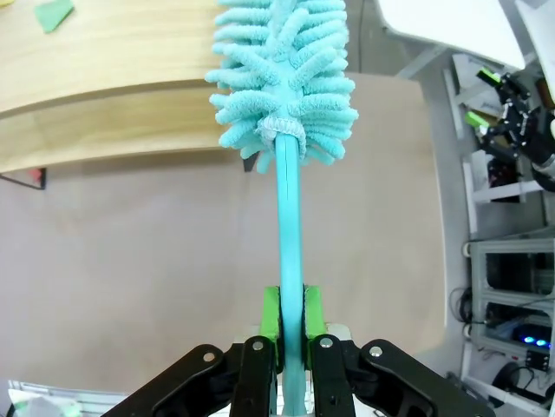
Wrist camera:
<question>In terms of distance from the camera, does point 249,405 exceed point 444,280?</question>
<answer>No.</answer>
<question>Please tell me the depth of point 273,148 as seen from the camera. Reply in plain English.</question>
<answer>The estimated depth of point 273,148 from the camera is 5.3 in.</answer>
<question>Tell me the distance from the viewpoint to point 231,102. Reply in plain English.</question>
<answer>The scene depth at point 231,102 is 5.0 in.</answer>
<question>Based on this photo, what's the distance between point 434,105 and point 339,305? Reply in plain English.</question>
<answer>Point 434,105 and point 339,305 sit about 66.8 in from each other.</answer>
<question>How far off is point 434,105 from whoever took this picture? Reply in plain English.</question>
<answer>Seen from the camera, point 434,105 lies at a depth of 69.0 in.</answer>
<question>Give me the range from the camera to point 547,214. Reply in plain English.</question>
<answer>Along the camera's viewing axis, point 547,214 is 78.5 in out.</answer>
<question>What is the distance between point 231,102 and point 444,280, measured point to point? Reply in plain English.</question>
<answer>Measured point to point, point 231,102 and point 444,280 are 25.6 in apart.</answer>
